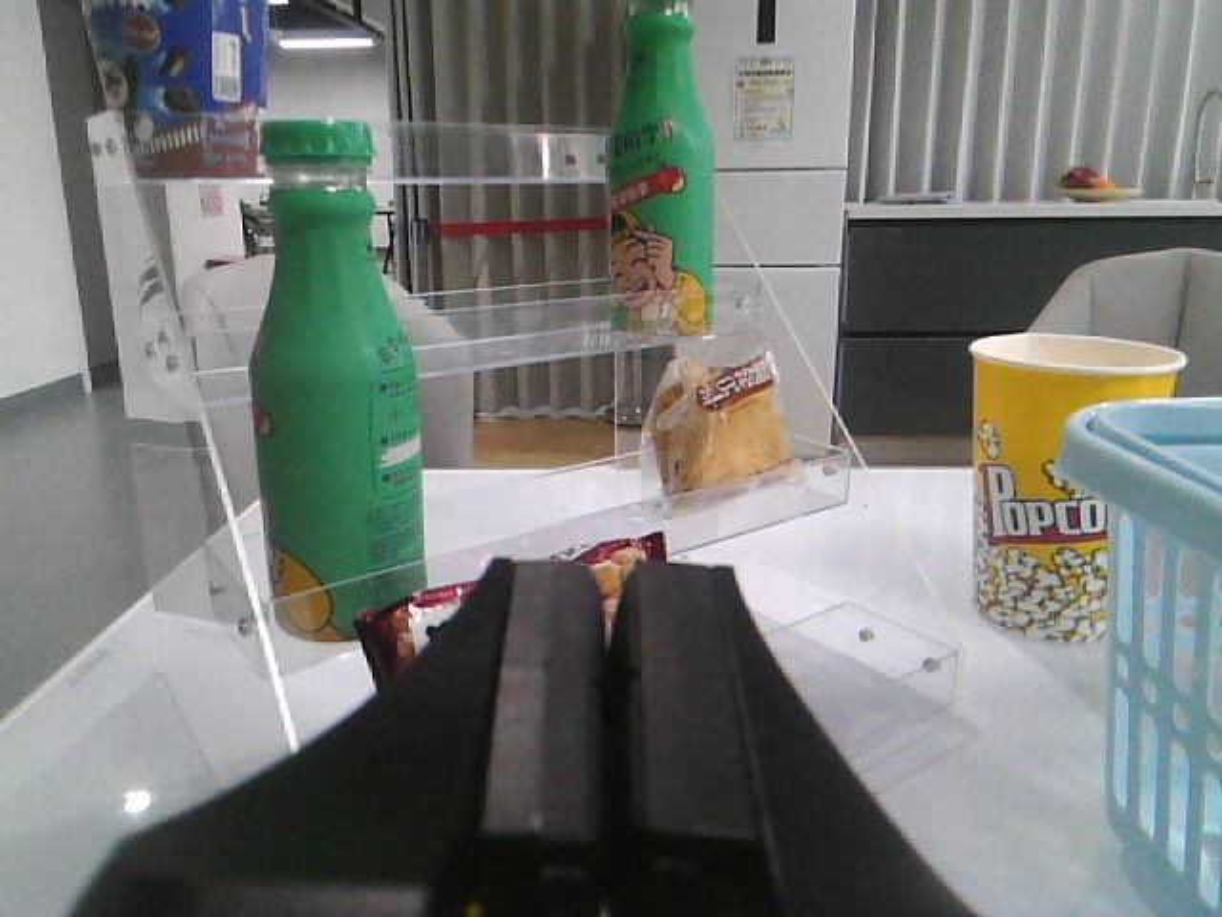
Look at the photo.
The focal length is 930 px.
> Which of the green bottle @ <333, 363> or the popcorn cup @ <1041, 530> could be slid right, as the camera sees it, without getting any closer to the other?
the popcorn cup
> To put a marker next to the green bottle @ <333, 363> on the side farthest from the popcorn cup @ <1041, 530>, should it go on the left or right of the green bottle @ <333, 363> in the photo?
left
